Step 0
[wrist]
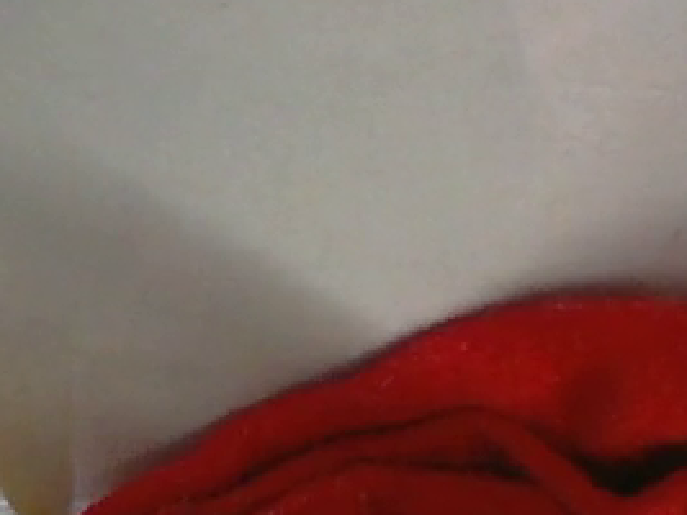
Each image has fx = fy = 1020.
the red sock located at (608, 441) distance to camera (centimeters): 9
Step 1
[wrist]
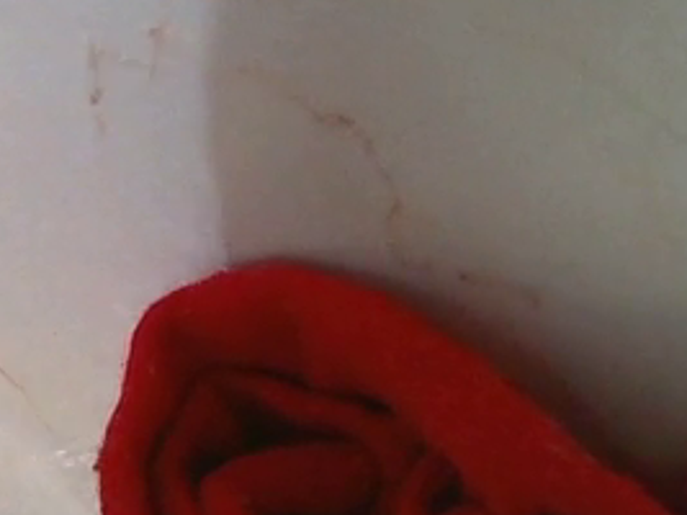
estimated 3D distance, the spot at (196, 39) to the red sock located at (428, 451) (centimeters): 4
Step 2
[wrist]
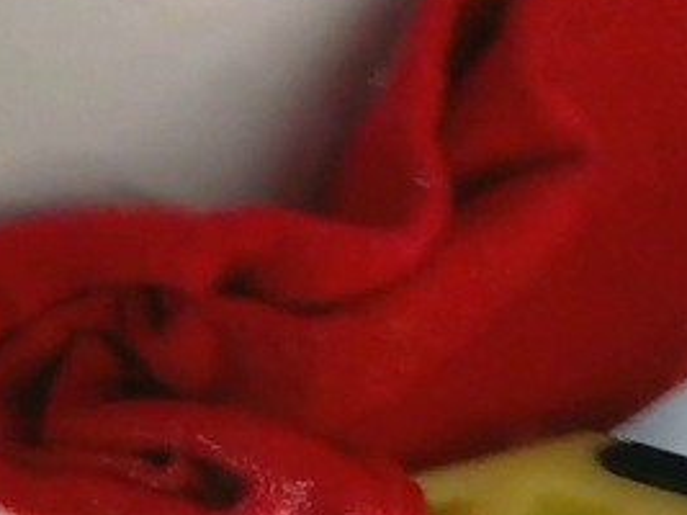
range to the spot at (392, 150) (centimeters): 10
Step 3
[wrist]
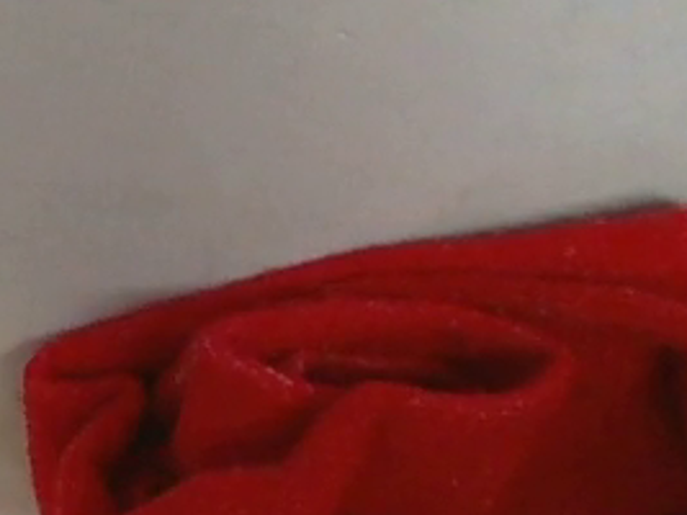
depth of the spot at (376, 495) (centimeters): 8
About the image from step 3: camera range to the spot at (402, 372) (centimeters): 8
